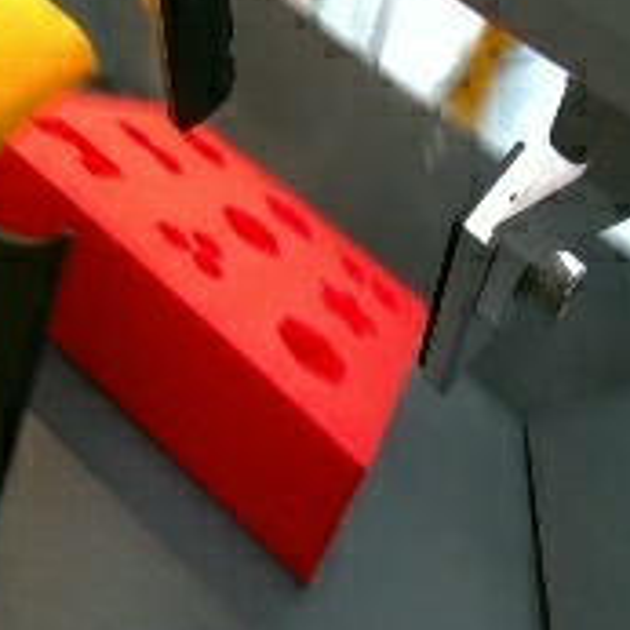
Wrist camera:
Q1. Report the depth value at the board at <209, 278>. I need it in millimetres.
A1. 254 millimetres from the camera.

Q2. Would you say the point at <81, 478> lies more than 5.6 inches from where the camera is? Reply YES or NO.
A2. YES

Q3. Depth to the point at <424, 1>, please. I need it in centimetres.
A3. It's roughly 60.8 centimetres from the lens.

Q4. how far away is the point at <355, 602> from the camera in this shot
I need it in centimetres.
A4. 23.9 centimetres.

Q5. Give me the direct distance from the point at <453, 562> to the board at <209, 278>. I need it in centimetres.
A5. 17.2 centimetres or so.

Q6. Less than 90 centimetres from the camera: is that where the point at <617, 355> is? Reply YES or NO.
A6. YES

